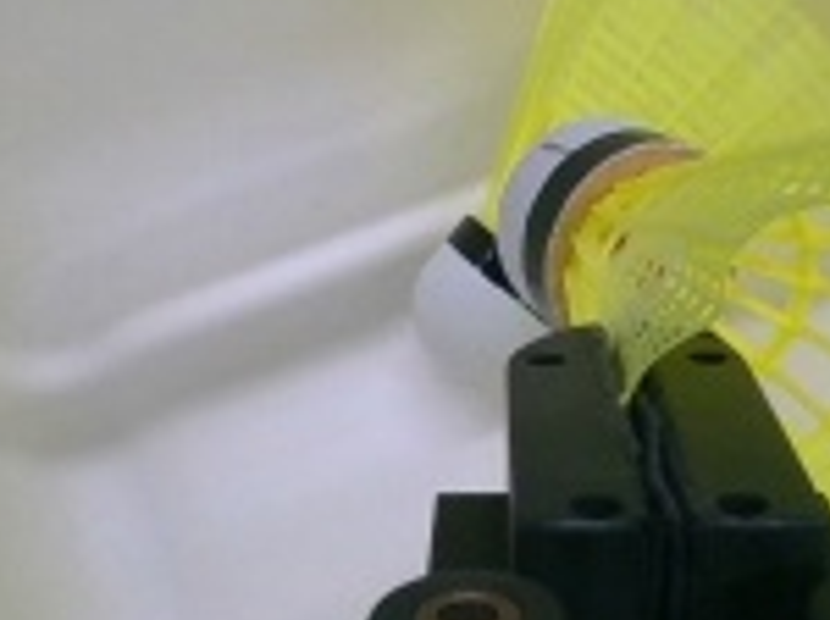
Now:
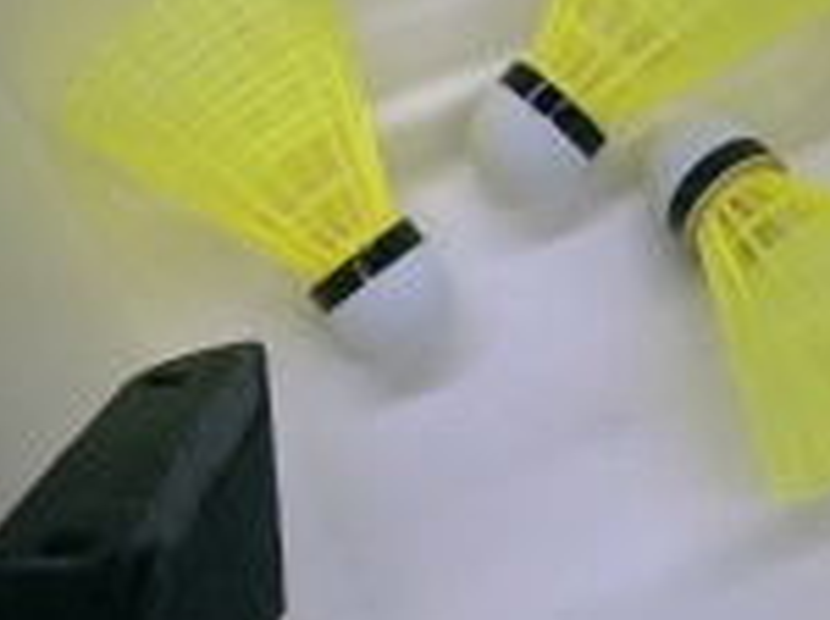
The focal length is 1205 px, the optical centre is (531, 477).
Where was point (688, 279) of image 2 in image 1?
hidden
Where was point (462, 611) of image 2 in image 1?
out of view
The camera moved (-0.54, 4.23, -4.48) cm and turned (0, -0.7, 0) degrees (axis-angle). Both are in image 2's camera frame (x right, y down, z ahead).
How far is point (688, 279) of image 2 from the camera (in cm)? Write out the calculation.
Match in image 1: hidden, so can't triangulate
Estimated depth ≈ 27.0 cm
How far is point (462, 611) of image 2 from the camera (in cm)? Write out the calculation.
Match in image 1: out of view, so can't triangulate
Estimated depth ≈ 25.6 cm
